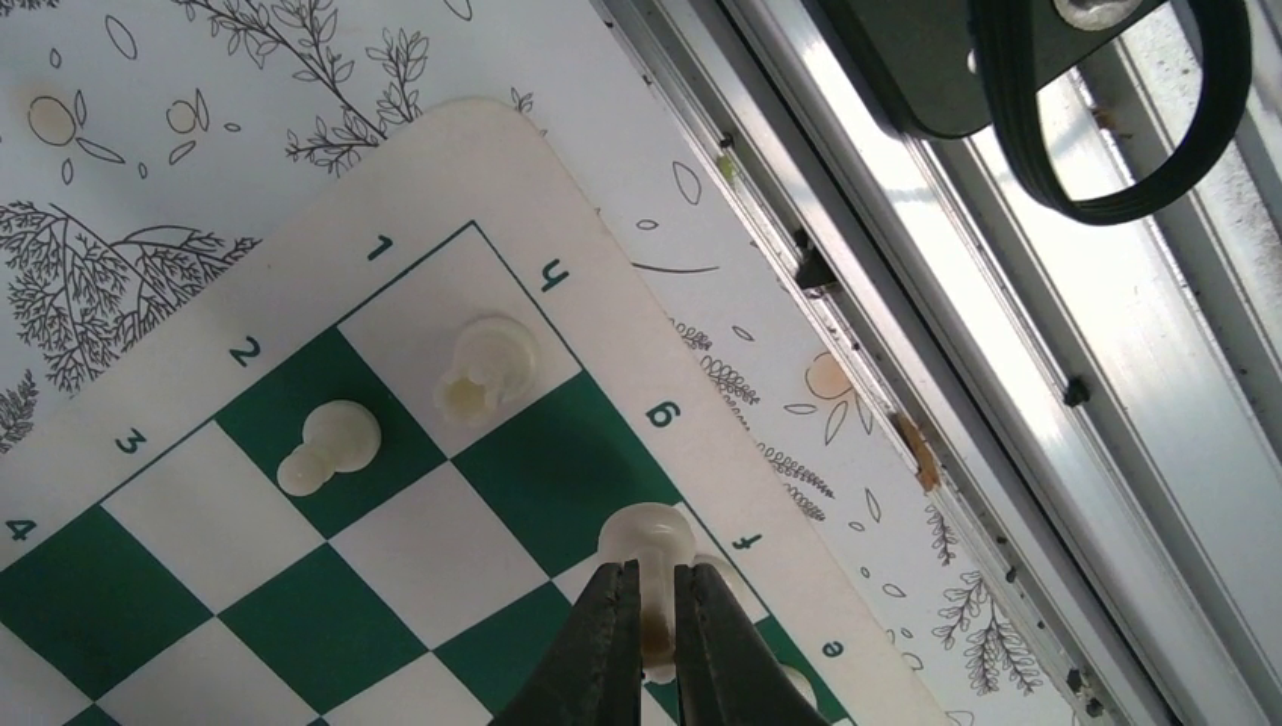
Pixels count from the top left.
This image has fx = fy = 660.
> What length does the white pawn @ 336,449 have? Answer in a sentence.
Measured end to end, the white pawn @ 336,449 is approximately 2.2 centimetres.
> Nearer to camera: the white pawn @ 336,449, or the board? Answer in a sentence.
Between the white pawn @ 336,449 and the board, the one that comes first in depth is the white pawn.
